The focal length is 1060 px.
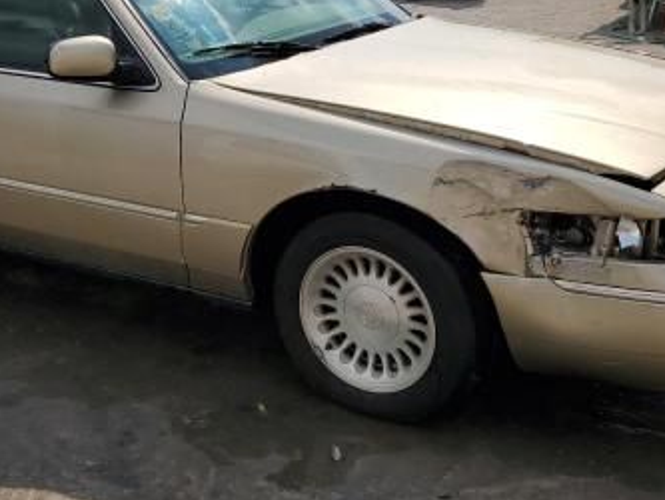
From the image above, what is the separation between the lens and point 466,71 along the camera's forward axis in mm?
3769

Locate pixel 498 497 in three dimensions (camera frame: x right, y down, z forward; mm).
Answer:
(484, 725, 3225)

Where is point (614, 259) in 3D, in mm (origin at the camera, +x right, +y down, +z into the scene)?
(785, 22, 3056)

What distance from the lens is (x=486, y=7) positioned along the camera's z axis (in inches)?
590

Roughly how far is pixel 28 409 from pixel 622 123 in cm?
223

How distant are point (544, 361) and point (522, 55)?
1.35 metres

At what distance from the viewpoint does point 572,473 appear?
3347mm

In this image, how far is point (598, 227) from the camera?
306cm

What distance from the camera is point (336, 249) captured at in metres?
3.46

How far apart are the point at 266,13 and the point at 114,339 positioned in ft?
4.76

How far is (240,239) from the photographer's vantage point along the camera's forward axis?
3.59 metres

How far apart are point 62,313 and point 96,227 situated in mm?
784

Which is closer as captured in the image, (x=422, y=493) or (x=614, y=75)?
(x=422, y=493)

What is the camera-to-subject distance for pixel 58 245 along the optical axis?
13.5 ft

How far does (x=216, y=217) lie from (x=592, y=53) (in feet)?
5.55

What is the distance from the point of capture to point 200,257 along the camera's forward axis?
3.72 metres

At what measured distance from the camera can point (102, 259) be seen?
13.2 ft

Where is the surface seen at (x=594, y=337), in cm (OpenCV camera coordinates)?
(74, 24, 311)

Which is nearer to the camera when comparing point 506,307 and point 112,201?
point 506,307

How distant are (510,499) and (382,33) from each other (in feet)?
6.33
